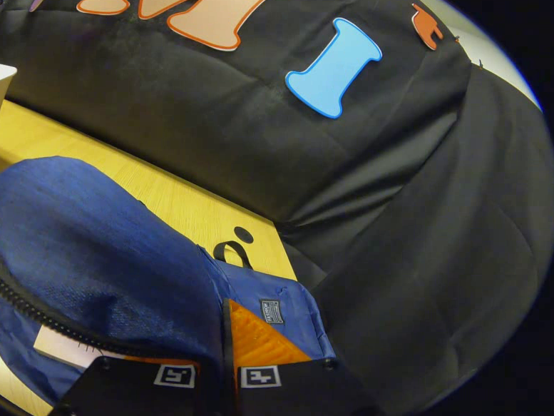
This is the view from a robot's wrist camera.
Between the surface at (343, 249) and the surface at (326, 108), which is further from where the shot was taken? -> The surface at (343, 249).
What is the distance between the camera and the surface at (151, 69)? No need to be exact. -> 32 cm.
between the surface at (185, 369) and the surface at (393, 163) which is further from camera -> The surface at (393, 163).
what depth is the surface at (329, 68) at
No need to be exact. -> 42 cm.
